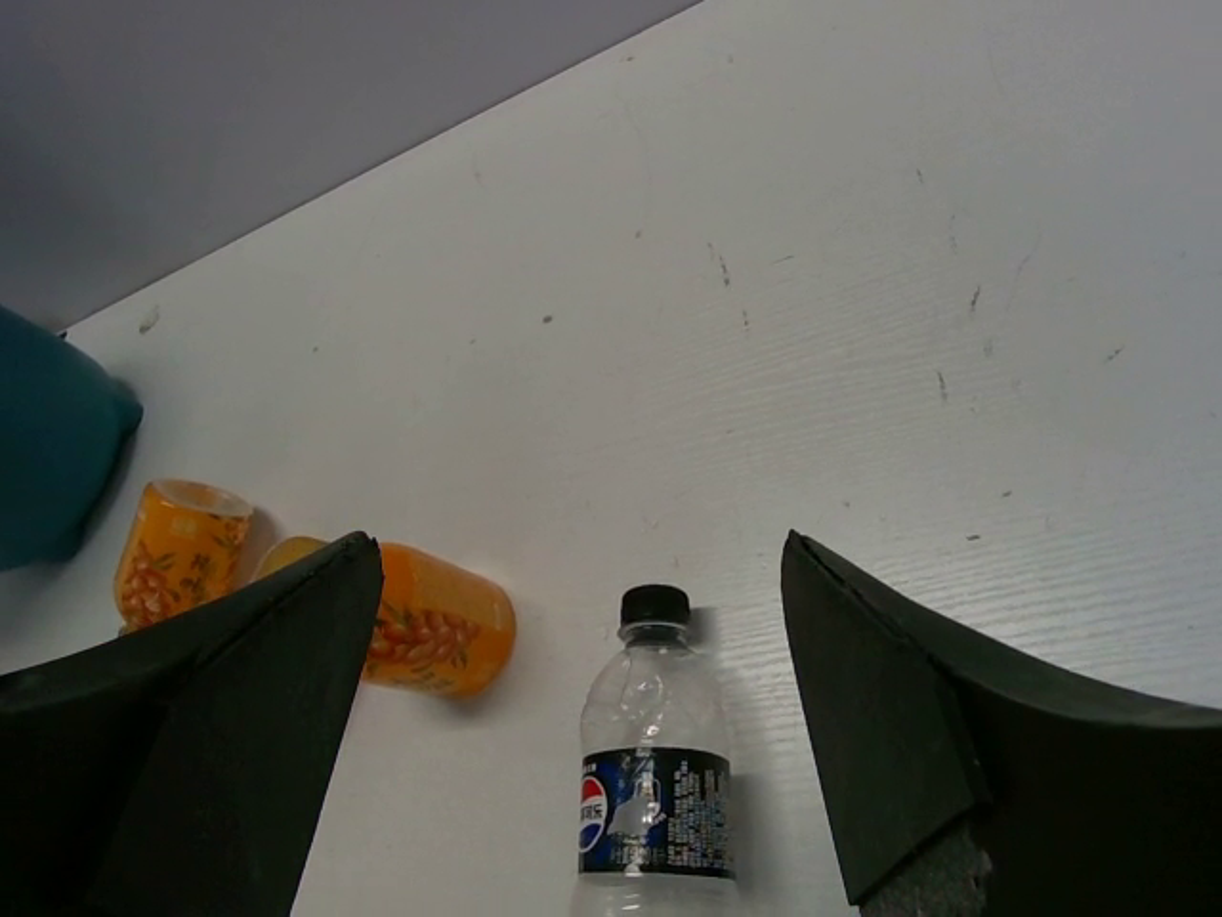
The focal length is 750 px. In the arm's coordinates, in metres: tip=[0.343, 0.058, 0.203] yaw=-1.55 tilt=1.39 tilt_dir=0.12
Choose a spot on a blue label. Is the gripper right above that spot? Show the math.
Blue label: pixel (655, 803)
Where the gripper would land: (820, 706)
Offset right in the image ~ -0.048 m
Offset up in the image ~ -0.037 m
Image right, in the arm's axes = (cos(yaw), sin(yaw)) = (cos(-1.55), sin(-1.55)) = (0.021, -1.000)
Image up, in the arm's axes = (-sin(yaw), cos(yaw)) = (1.000, 0.021)
Move = offset right * image right + offset up * image up = -0.048 * (0.021, -1.000) + (-0.037) * (1.000, 0.021) = (-0.038, 0.047) m
Target = tip + move = (0.343, 0.058) + (-0.038, 0.047) = (0.305, 0.105) m
Distance to move = sqrt((-0.038)**2 + 0.047**2) = 0.060 m
Lined up (within 0.02 m)? 0.060 >= 0.02, so no
